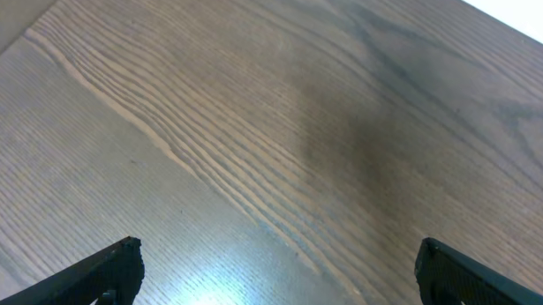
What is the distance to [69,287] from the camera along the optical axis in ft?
0.213

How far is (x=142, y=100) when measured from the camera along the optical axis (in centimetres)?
32.9

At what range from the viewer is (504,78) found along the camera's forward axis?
310 millimetres

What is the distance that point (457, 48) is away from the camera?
32.2 cm

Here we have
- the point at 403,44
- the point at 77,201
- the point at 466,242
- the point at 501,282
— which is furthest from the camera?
the point at 403,44

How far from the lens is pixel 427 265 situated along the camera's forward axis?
3.65 inches

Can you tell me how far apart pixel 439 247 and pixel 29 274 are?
373 mm

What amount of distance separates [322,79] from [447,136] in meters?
0.146

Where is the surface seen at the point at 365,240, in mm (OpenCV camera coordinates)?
(93, 87, 281)

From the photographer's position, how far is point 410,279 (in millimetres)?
270

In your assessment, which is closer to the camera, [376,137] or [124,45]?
[376,137]

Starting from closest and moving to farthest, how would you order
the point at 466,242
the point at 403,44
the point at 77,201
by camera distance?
1. the point at 466,242
2. the point at 77,201
3. the point at 403,44

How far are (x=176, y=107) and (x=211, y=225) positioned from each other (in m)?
0.137

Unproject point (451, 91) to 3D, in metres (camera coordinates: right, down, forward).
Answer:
(0.198, -0.068, 0.311)

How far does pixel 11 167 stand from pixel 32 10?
20.5cm

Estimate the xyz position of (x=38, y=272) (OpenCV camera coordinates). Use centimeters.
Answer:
(-23.7, 12.3, 29.1)

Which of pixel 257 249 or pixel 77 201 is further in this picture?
pixel 77 201

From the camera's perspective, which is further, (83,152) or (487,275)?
(83,152)

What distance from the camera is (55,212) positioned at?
305mm

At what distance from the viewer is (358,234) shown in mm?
283

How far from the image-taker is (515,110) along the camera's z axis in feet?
0.989

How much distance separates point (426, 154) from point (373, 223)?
92mm

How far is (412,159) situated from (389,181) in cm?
3.5
